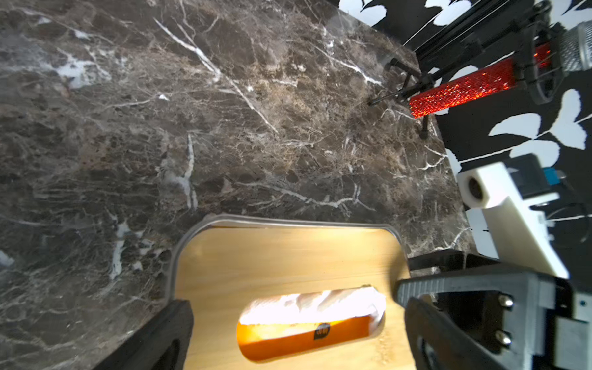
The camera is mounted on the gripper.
Input: Can you tell me whether point (506,295) or point (207,128) is closer to the camera?
[a] point (207,128)
[b] point (506,295)
Output: b
Input: How much distance separates the camera from point (222,203)?
[a] 8.8 inches
[b] 5.1 inches
Output: a
Input: What is the depth value of point (511,240)?
[a] 3.4 inches
[b] 4.8 inches
[c] 6.9 inches
Output: c
Input: Distance between point (127,332) and point (222,203) please
[a] 2.7 inches
[b] 4.5 inches
Output: b
Input: I want to know how far point (164,102) is from the camera.
[a] 5.1 inches
[b] 8.6 inches
[c] 3.0 inches
Output: b
Input: Looking at this photo, would you say point (127,332) is nearer to the camera than point (175,58)?
[a] No
[b] Yes
Output: b
